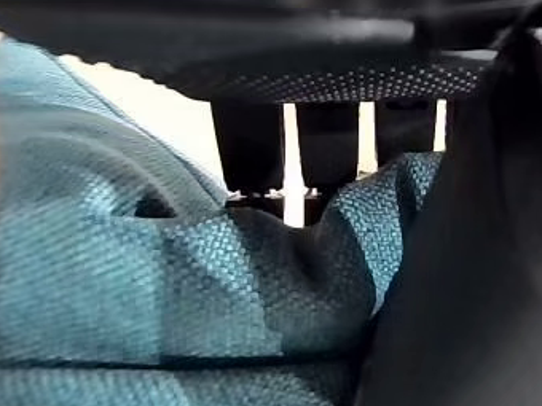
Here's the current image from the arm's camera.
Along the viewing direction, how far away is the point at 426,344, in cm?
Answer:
Maybe 7 cm.
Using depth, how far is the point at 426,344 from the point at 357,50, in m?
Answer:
approx 0.04 m
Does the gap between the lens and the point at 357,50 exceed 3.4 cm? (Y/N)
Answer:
Y
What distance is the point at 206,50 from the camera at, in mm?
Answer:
The point at 206,50 sits about 74 mm away.
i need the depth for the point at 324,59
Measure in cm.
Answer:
7 cm from the camera.
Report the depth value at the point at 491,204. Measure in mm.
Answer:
I'd say 57 mm.
